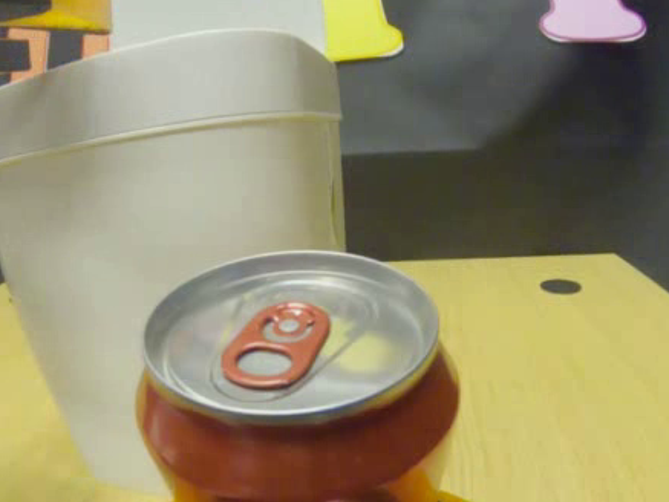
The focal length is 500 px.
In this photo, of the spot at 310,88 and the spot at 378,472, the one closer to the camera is the spot at 378,472.
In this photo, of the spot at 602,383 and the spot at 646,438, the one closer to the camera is the spot at 646,438.
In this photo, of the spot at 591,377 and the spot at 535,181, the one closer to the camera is the spot at 591,377.
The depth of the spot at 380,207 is 73 centimeters.
